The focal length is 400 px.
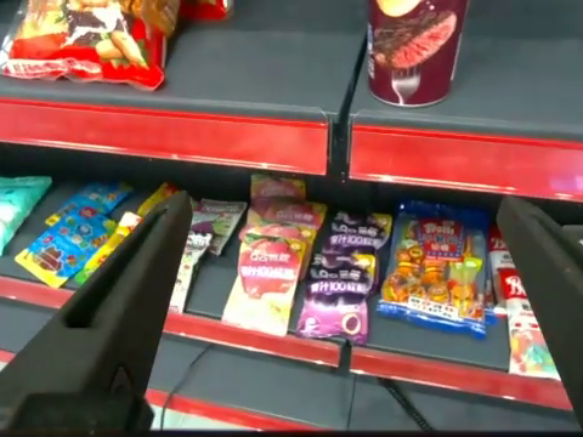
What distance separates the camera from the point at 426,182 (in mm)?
284

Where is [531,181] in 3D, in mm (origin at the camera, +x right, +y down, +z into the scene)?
(165, -25, 263)

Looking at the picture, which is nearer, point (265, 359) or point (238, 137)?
point (238, 137)

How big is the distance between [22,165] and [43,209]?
175mm

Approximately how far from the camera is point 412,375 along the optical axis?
575 mm

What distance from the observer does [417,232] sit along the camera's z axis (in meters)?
0.659

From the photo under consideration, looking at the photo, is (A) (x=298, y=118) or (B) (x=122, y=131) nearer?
(A) (x=298, y=118)

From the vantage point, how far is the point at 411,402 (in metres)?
0.874

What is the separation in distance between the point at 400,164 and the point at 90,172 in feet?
2.775

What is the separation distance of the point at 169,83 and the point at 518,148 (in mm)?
287

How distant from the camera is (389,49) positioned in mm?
271

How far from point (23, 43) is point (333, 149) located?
31.0cm

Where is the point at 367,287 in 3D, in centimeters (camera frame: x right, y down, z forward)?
(12.1, 11.1, 63.0)

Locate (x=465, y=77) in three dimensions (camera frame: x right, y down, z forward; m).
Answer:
(0.139, -0.113, 0.310)

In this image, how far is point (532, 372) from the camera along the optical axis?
0.527 m

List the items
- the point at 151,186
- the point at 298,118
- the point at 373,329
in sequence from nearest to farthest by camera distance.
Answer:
the point at 298,118
the point at 373,329
the point at 151,186

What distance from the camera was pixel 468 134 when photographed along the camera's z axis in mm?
267

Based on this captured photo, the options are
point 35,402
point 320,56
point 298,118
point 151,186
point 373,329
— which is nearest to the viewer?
point 35,402

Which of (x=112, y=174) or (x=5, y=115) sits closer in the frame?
(x=5, y=115)

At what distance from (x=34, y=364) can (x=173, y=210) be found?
5.2 cm

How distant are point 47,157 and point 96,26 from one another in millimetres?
737

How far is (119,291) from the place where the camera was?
0.091 metres

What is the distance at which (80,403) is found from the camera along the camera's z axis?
0.221ft
